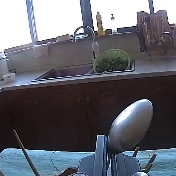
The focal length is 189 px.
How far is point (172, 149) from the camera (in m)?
0.49
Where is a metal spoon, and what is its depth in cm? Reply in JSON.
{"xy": [131, 125], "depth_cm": 9.9}
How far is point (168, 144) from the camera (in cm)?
132.0
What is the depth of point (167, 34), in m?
1.66
